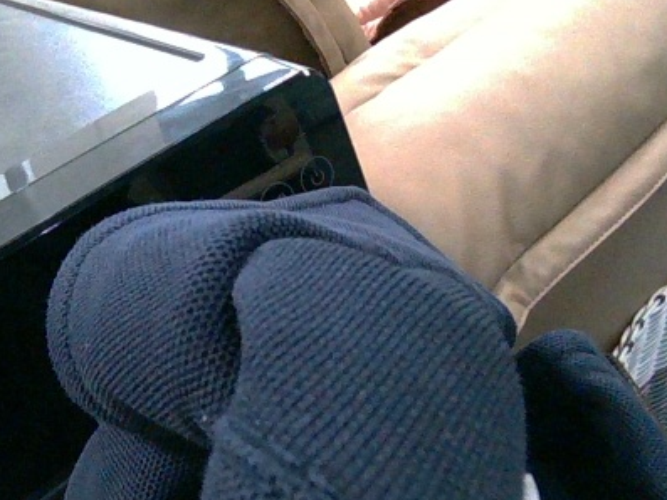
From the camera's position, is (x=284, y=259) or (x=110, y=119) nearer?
(x=284, y=259)

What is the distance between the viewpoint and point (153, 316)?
7.0 cm

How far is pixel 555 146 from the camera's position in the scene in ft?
1.603

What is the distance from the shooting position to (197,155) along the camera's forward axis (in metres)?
0.247

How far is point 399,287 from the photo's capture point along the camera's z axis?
0.067 meters

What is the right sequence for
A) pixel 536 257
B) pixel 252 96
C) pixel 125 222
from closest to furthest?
pixel 125 222 < pixel 252 96 < pixel 536 257

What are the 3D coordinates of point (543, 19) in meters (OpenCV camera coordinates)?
(0.168, -0.187, 0.570)

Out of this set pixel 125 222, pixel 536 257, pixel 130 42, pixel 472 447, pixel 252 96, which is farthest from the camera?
pixel 536 257

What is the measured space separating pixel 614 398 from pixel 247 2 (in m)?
0.589

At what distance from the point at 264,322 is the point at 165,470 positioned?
3.4 cm

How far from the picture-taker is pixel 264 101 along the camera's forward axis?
0.262m

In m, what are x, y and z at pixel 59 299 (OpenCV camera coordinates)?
(-0.038, 0.007, 0.088)

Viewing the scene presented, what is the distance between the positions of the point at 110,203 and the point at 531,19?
1.489 feet

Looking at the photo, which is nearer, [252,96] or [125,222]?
[125,222]

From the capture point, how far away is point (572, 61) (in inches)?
20.84

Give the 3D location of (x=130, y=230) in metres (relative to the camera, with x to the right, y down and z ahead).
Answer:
(-0.027, -0.003, 0.086)

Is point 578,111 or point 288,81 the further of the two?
point 578,111

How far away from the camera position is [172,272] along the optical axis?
0.234 feet

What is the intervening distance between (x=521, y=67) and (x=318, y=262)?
49.4 cm

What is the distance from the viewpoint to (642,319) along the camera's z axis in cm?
66.3

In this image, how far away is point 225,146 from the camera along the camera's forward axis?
25.4 cm

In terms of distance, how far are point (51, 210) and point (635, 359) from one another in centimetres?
61.9
